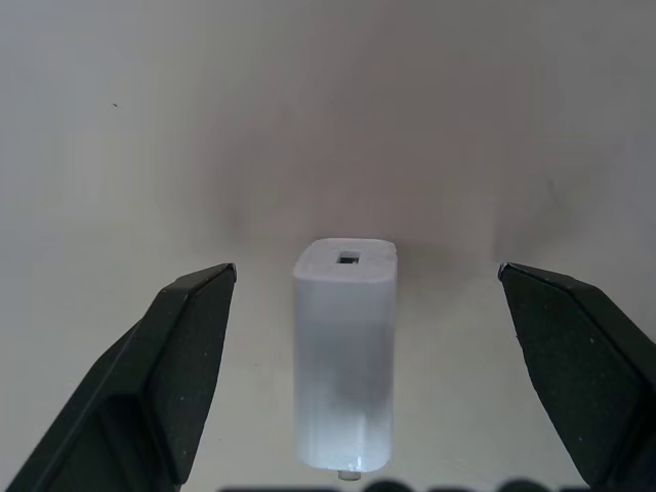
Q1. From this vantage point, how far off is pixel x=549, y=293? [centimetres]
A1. 8.1

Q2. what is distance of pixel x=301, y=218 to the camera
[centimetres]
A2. 11.7

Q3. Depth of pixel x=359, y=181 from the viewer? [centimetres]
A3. 11.3

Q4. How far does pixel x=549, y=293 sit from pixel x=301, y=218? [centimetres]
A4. 6.6

